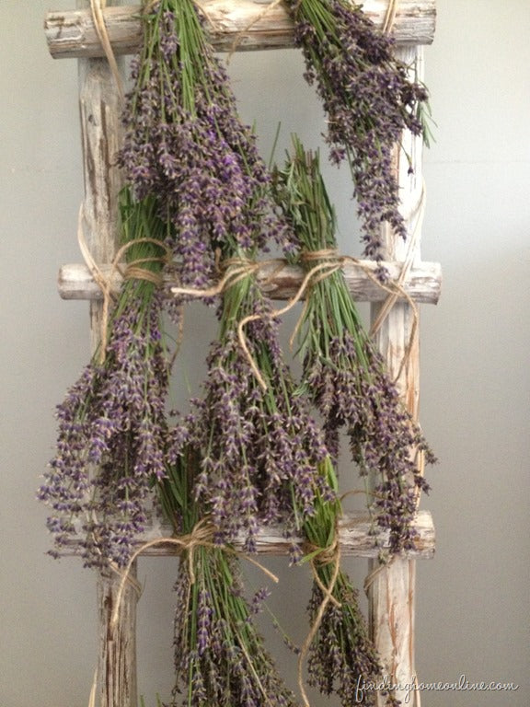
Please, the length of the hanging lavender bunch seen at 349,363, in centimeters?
37.8 centimeters

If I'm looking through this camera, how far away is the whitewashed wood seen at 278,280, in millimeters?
1110 millimeters

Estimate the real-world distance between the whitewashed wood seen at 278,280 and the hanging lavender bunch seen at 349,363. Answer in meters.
0.110 meters

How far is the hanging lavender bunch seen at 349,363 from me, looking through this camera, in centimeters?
106.3 centimeters

